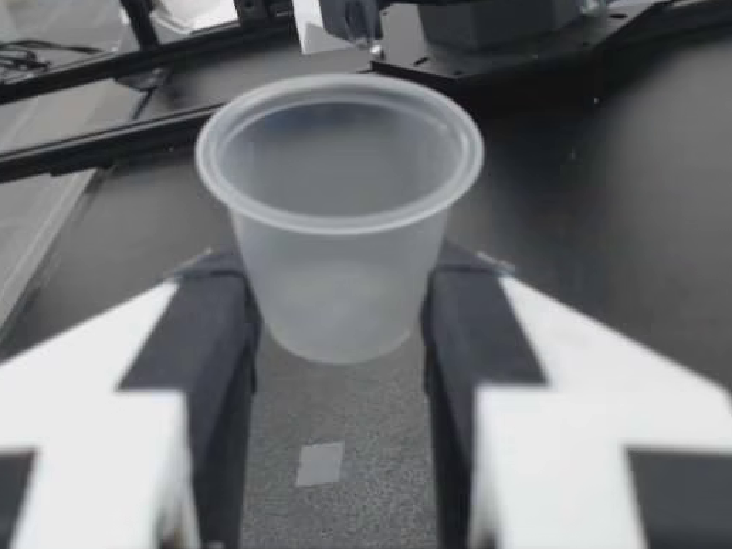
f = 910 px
From the camera's viewpoint, the closer of the surface at 691,258 and the surface at 505,24 is the surface at 691,258.
